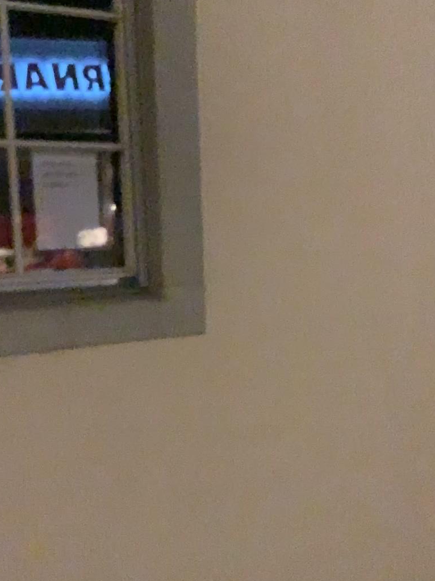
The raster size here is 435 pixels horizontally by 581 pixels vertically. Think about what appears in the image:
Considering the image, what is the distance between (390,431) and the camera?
3.38 m

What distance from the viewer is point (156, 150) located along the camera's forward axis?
9.04 ft

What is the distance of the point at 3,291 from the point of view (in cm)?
256

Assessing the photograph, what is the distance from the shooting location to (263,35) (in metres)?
2.96

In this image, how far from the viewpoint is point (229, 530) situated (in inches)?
117

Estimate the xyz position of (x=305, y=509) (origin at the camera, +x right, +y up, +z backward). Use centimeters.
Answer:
(31, -76, -315)

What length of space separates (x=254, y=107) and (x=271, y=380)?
0.89 m

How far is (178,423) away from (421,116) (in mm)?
1472

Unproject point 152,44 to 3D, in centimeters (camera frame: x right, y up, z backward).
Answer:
(-19, 73, -274)

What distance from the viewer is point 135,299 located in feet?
9.00

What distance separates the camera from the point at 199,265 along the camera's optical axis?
9.38 ft

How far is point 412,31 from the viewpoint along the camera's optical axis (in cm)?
334

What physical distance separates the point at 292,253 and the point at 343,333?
1.21 feet

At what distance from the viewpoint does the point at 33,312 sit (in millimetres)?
2558

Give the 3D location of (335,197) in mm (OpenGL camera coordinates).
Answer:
(406, 318, -3164)
